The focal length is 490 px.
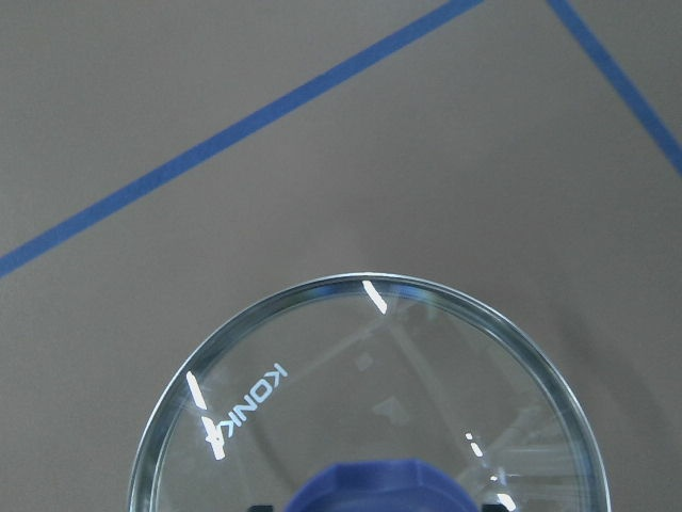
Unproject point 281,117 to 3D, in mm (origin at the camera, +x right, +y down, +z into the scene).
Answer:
(-33, -79, 277)

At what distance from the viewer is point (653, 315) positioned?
0.256 metres

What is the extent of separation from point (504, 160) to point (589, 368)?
0.117 meters

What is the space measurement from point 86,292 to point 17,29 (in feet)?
0.541

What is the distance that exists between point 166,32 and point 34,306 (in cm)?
17.1

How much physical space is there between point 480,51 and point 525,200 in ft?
0.291

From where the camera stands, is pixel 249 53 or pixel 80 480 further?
pixel 249 53

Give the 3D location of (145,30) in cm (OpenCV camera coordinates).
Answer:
(-11.4, -13.3, 28.7)

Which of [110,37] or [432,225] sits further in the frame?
[110,37]

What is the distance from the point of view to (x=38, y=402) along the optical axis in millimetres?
261

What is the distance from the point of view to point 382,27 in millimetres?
283

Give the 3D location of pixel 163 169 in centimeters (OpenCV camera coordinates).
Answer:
(-9.9, -5.0, 27.6)

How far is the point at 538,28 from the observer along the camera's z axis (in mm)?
280

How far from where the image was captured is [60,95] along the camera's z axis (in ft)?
0.932

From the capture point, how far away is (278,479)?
9.01 inches

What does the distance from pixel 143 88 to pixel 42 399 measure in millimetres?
179

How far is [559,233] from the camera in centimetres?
26.3

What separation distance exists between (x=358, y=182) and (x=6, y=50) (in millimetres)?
223

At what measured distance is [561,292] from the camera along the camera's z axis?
0.850 feet

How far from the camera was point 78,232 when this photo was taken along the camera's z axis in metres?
0.273
